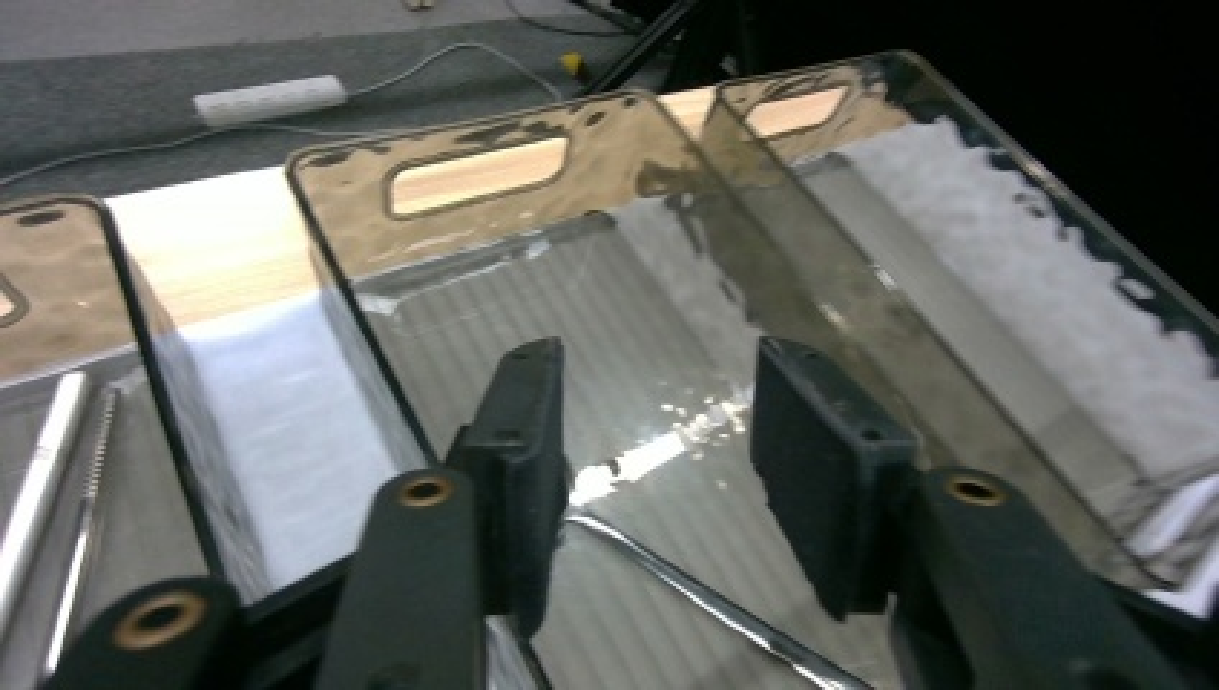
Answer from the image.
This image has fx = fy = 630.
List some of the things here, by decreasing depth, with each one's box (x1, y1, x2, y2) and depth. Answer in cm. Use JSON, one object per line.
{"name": "white power strip", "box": [193, 75, 348, 129], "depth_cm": 118.7}
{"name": "transparent gray plastic bin", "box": [699, 52, 1219, 586], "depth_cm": 41.4}
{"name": "transparent gray plastic bin", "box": [288, 92, 897, 687], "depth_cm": 32.8}
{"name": "silver metal utensil", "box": [0, 371, 89, 638], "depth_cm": 21.3}
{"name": "transparent gray plastic bin", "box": [0, 198, 204, 687], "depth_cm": 20.6}
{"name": "silver metal utensil", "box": [43, 388, 118, 678], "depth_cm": 20.2}

